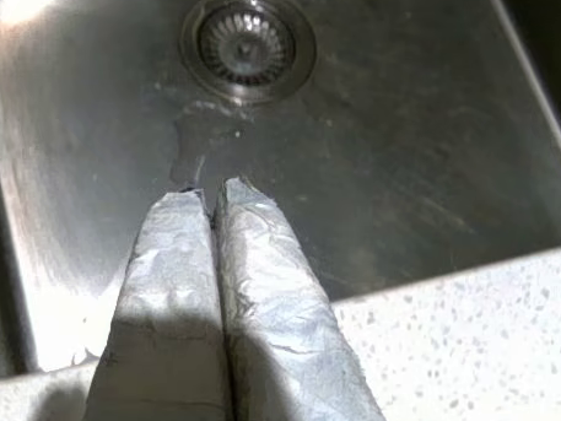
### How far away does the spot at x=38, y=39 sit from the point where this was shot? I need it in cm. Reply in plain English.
The spot at x=38, y=39 sits 63 cm from the camera.

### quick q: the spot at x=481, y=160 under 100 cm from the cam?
yes

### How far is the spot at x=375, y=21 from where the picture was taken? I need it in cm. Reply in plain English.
From the lens, the spot at x=375, y=21 is about 72 cm away.

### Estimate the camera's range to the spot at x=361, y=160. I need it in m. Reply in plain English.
Along the camera's viewing axis, the spot at x=361, y=160 is 0.67 m out.

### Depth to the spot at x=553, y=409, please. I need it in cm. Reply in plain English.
Seen from the camera, the spot at x=553, y=409 lies at a depth of 39 cm.

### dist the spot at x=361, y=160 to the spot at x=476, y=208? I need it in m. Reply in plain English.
From the spot at x=361, y=160 to the spot at x=476, y=208 it is 0.10 m.

